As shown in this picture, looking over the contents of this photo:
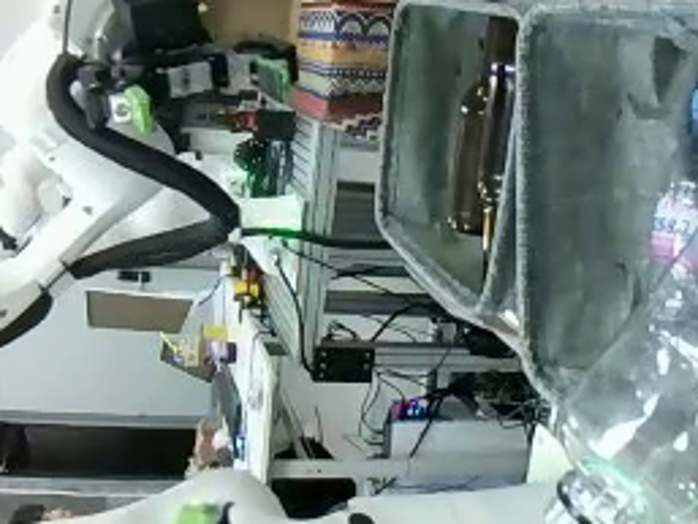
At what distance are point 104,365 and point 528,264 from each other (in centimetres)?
525.7

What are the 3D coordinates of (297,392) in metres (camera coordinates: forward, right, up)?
(2.493, -0.135, -0.333)

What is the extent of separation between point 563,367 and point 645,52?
0.620ft

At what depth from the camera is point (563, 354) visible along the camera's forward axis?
0.56 metres

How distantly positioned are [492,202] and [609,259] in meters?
0.22

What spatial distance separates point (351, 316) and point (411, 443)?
36.1cm

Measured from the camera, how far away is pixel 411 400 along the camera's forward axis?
8.218 ft

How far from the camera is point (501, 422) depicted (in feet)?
7.78

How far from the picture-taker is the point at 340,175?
229.9 cm

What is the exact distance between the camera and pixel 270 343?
2538mm

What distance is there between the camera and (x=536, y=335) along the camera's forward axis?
55.9cm

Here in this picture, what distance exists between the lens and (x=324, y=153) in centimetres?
223.5

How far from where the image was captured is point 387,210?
2.988ft

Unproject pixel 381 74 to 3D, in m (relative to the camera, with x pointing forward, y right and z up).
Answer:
(2.125, 0.068, 0.411)

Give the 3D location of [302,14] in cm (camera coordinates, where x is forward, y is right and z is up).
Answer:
(238.7, -12.3, 61.2)

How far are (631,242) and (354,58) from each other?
1.60 metres

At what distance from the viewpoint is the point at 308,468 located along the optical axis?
2.49 m
